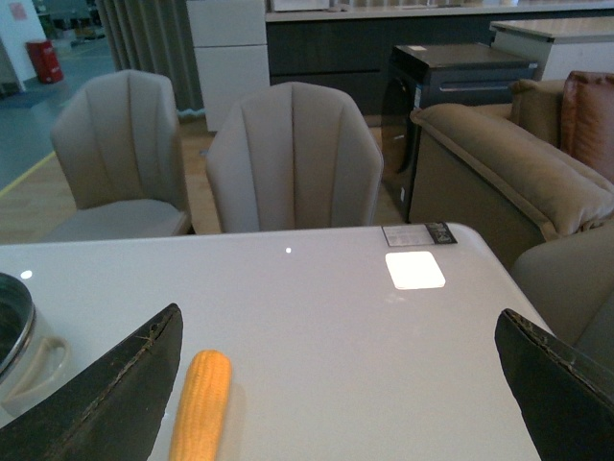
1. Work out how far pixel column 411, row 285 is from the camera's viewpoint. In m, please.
About 0.649 m
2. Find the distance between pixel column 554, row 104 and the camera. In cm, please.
About 139.1 cm
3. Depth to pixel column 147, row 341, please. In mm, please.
About 82 mm
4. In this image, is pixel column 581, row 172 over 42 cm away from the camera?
Yes
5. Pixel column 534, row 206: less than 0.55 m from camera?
No
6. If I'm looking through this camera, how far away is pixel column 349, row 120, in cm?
About 101.5 cm
